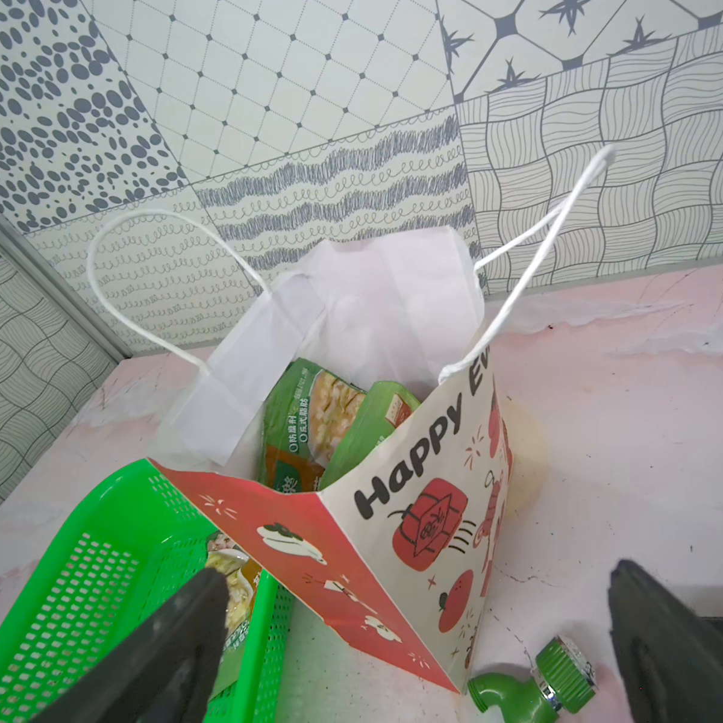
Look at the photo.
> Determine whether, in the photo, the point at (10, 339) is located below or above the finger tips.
In the photo, the point at (10, 339) is above the finger tips.
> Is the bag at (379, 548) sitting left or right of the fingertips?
Pretty sure it's left.
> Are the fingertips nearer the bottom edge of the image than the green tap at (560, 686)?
No.
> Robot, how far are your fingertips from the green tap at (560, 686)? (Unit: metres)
Around 0.259 metres to the green tap at (560, 686).
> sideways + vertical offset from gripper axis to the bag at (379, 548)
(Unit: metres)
It's 0.016 metres to the left and 0.065 metres down in the gripper's frame.
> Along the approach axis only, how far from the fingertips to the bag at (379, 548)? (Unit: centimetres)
Close to 6.3 centimetres.
